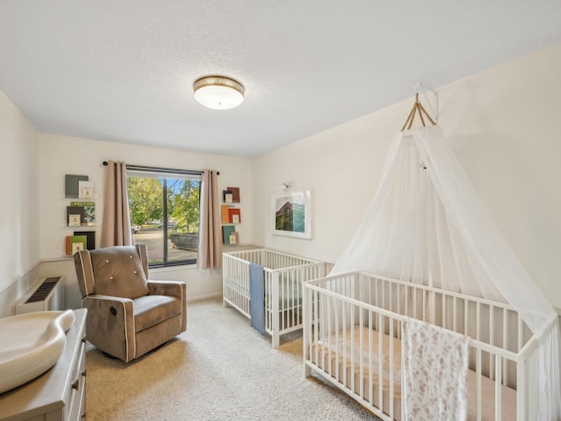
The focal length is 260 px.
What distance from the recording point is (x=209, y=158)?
4229mm

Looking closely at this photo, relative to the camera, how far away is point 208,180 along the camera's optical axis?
4082mm

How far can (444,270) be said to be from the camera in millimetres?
2041

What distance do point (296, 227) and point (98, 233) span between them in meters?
2.69

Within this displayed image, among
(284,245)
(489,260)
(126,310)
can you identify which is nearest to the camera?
(489,260)

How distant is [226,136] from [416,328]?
283 cm

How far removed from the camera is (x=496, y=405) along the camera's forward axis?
1213mm

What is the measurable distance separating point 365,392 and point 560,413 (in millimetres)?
1038

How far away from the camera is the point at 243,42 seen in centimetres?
148

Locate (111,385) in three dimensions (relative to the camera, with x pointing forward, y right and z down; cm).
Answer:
(204, -138, 143)

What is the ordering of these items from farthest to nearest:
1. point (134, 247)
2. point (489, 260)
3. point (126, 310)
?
point (134, 247)
point (126, 310)
point (489, 260)

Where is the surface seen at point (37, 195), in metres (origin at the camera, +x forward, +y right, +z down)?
(2.98, -2.95, -0.18)

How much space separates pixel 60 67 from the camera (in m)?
1.67

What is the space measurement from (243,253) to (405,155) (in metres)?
2.80

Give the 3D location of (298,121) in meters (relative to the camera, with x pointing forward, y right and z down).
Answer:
(2.84, 0.19, -0.97)

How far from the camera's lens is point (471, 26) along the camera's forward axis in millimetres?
1431

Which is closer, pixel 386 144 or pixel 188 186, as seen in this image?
pixel 386 144

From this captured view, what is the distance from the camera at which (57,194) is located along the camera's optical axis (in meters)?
3.13

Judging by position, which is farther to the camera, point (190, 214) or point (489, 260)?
point (190, 214)

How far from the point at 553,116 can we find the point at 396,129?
0.98 m

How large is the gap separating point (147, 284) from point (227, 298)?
1.17 m

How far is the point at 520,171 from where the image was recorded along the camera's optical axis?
176 cm

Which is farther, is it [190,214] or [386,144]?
[190,214]
